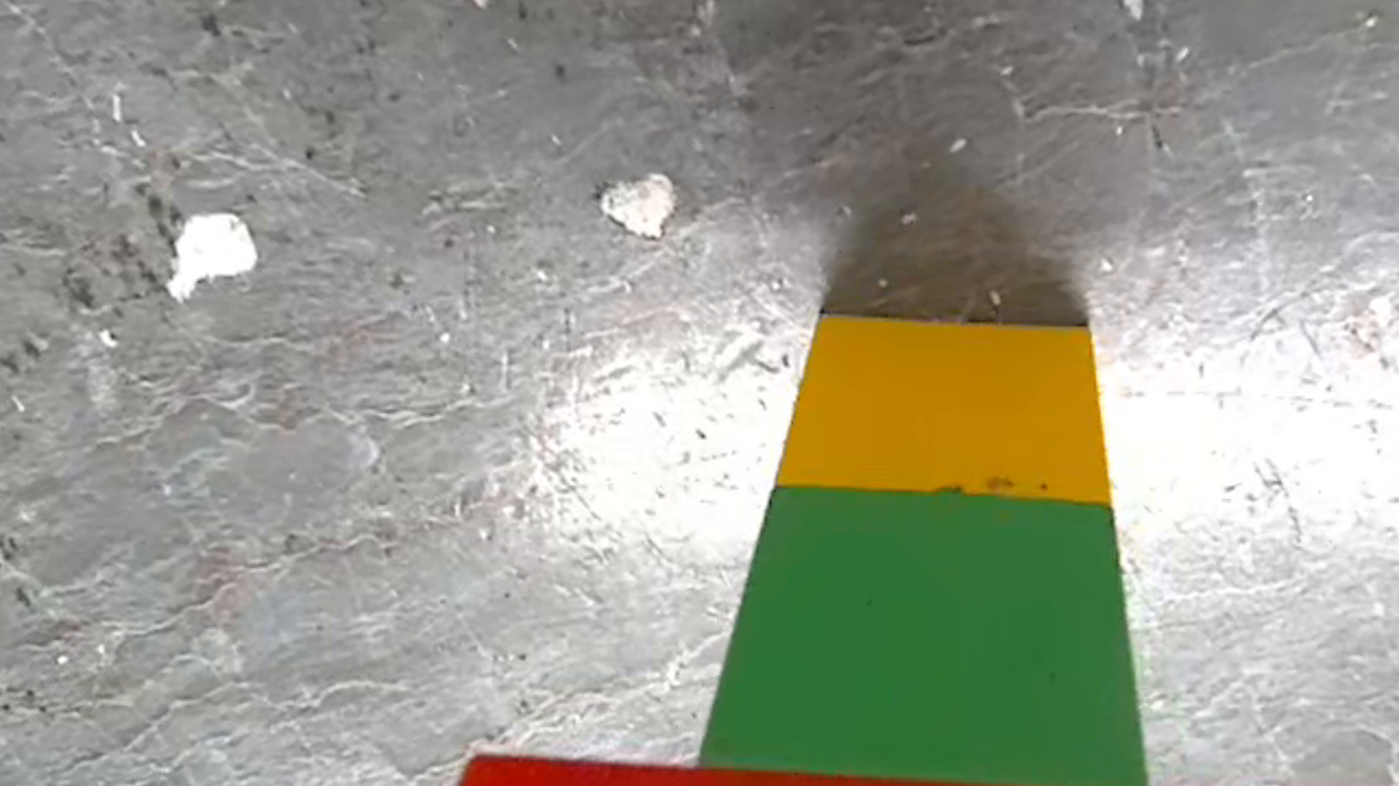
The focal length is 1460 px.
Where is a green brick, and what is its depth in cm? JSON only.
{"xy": [927, 636], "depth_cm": 11.8}
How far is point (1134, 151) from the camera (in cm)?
16.0
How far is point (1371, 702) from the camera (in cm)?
19.0
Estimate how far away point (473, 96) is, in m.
0.162
